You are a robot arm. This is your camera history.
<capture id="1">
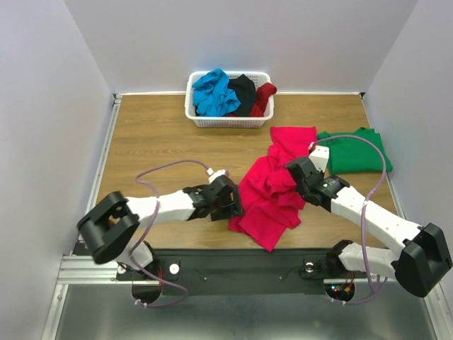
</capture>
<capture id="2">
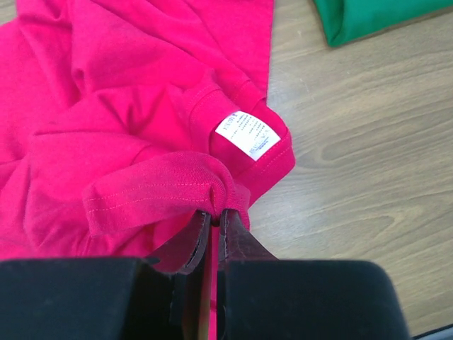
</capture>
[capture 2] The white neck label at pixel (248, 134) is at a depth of 192mm.
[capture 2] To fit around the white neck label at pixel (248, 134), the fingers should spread 25mm.
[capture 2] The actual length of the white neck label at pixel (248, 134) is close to 37mm.
